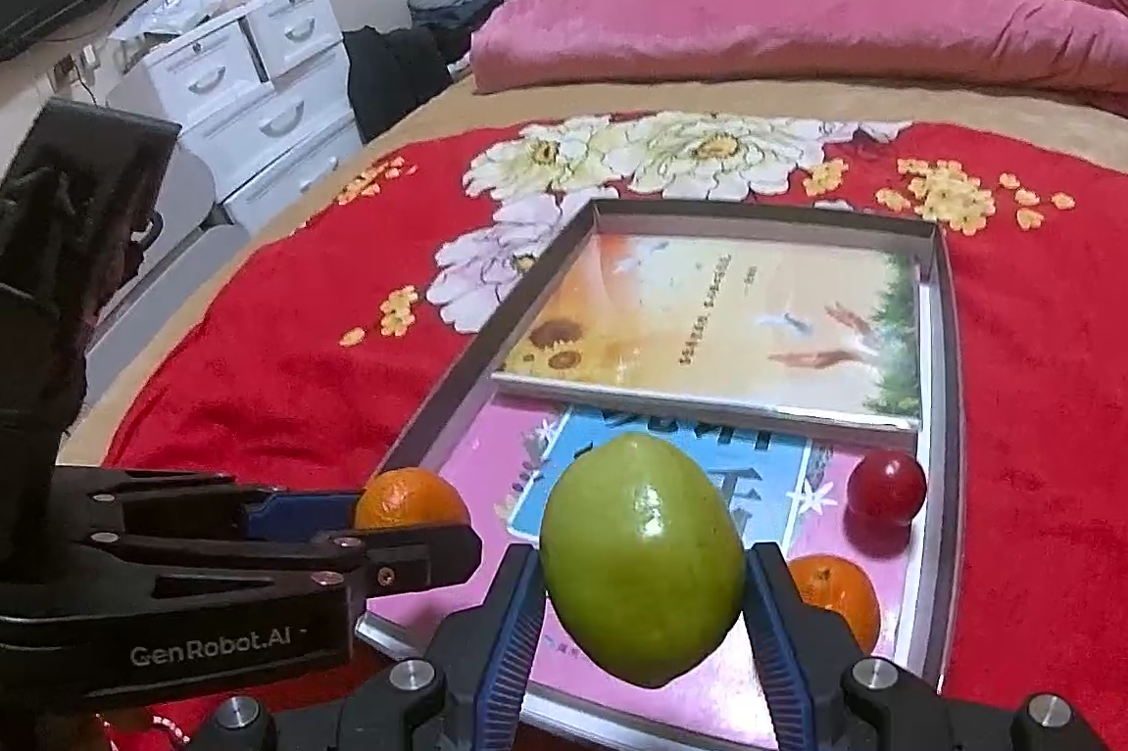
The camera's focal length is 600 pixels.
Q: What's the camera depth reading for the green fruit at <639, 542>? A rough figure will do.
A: The green fruit at <639, 542> sits about 101 mm away.
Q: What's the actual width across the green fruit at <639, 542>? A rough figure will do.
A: It measures about 37 mm.
